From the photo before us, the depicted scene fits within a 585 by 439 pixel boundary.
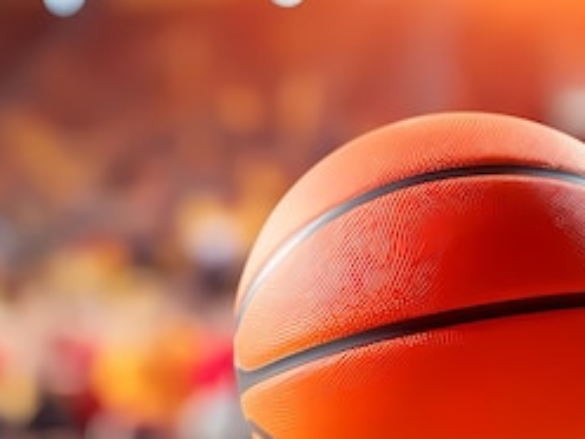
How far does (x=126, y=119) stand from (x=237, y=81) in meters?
0.77

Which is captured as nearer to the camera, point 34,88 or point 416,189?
point 416,189

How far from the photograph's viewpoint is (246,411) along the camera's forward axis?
208 cm

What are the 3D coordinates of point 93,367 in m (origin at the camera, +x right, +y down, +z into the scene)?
(-0.93, 0.69, 8.07)

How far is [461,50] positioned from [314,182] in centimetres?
921

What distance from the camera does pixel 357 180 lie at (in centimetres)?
198

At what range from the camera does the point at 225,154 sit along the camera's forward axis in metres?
10.4

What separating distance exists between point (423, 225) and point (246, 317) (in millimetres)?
268

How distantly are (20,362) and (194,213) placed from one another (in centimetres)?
194

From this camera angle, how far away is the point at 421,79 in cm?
1088

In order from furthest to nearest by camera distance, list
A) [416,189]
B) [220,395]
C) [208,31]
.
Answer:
1. [208,31]
2. [220,395]
3. [416,189]

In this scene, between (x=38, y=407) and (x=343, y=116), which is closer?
(x=38, y=407)

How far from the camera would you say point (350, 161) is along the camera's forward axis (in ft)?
6.62

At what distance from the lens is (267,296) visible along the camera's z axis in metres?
2.00

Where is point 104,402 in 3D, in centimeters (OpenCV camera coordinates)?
(-86, 84, 791)

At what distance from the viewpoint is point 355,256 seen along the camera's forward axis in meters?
1.92

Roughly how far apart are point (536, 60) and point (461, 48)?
49 centimetres

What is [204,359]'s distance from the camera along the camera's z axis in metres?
7.49

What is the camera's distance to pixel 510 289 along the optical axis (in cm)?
186

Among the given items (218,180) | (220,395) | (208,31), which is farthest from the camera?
(208,31)

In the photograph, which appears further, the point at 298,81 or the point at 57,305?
the point at 298,81

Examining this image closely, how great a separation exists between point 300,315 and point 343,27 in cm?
980

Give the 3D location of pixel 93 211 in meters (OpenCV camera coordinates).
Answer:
(-1.14, -0.05, 9.91)
